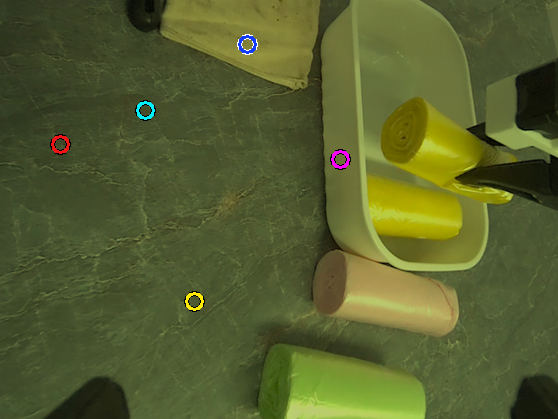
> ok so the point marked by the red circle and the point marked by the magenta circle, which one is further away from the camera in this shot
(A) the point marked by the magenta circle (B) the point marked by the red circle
A
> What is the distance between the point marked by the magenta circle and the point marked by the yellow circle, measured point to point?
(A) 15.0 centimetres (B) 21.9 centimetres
A
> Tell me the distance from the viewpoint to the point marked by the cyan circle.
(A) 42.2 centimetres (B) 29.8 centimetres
B
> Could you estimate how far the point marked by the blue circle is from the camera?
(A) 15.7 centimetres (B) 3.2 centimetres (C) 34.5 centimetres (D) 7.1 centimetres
C
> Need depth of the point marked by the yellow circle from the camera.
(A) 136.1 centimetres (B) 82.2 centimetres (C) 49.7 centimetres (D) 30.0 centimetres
D
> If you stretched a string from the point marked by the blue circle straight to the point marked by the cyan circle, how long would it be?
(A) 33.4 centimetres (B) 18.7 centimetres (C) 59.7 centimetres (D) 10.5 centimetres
D
